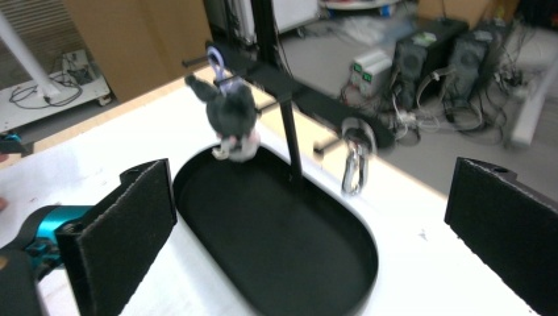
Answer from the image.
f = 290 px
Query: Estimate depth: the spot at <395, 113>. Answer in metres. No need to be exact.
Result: About 1.5m
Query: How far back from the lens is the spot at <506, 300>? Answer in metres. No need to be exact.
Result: About 0.3m
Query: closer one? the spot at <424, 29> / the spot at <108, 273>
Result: The spot at <108, 273>
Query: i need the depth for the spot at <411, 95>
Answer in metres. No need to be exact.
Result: About 1.5m
